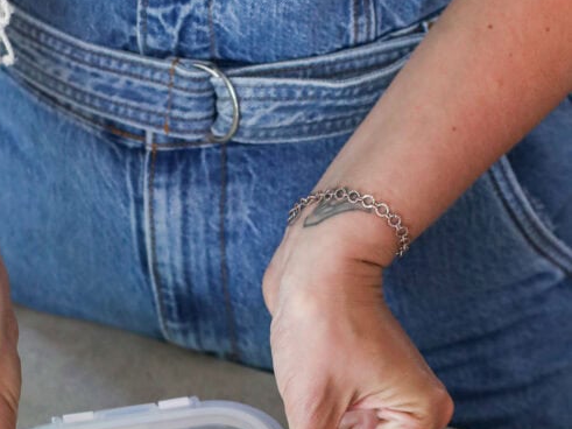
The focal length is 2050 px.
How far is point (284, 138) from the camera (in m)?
1.154
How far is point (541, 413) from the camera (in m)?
1.249
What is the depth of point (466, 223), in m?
1.202
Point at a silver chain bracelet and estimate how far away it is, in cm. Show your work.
Pixel: (358, 203)
Endpoints: (304, 196), (408, 229)
Span in the image = sqrt((408 - 304)**2 + (229 - 196)**2) = 109 px
Physical span ~ 5.7 cm
Depth = focal length * physical span / span in the image = 2050 * 5.7 / 109 = 107.2 cm
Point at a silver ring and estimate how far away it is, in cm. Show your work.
Pixel: (232, 102)
Endpoints: (212, 63), (231, 139)
Span in the image = sqrt((231 - 212)**2 + (139 - 63)**2) = 78 px
Physical span ~ 4.3 cm
Depth = focal length * physical span / span in the image = 2050 * 4.3 / 78 = 113.0 cm
